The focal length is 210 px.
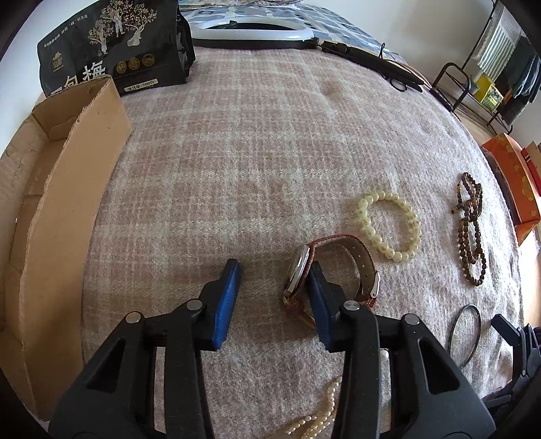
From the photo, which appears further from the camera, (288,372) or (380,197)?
(380,197)

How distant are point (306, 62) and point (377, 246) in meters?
0.27

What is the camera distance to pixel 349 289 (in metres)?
0.12

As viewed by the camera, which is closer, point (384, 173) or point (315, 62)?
point (384, 173)

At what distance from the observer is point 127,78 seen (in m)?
0.16

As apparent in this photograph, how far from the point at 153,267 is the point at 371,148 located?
20.2cm

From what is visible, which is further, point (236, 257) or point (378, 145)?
point (378, 145)

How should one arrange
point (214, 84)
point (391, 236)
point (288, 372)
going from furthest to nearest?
point (214, 84)
point (391, 236)
point (288, 372)

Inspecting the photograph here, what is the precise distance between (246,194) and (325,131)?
9.7 cm

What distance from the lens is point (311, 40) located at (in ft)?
0.89

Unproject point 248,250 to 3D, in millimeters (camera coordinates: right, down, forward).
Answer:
(-14, 22, 123)

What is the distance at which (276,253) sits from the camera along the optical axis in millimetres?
124

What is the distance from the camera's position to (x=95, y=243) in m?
0.11

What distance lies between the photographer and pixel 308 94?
0.667 feet

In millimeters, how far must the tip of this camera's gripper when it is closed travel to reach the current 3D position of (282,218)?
32

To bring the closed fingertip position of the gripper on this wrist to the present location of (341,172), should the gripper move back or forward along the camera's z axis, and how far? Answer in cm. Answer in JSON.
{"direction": "forward", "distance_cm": 2.7}

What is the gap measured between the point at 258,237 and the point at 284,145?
0.08 metres

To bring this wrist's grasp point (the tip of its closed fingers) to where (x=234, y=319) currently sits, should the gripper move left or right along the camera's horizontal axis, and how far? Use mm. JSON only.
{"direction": "left", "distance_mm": 20}

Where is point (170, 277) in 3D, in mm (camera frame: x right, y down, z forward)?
(-60, 39, 110)

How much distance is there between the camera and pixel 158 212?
0.412 feet

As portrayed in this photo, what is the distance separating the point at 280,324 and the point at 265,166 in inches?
4.21

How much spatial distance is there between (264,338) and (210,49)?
0.37 meters

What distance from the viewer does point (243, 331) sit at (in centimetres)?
10.2

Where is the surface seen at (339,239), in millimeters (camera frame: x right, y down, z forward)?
(42, 16, 123)

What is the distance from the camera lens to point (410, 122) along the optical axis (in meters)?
0.22

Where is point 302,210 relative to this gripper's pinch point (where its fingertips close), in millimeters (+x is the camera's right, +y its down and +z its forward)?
(21, -36, 8)

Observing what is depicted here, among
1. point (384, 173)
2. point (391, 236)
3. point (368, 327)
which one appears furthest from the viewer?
point (384, 173)
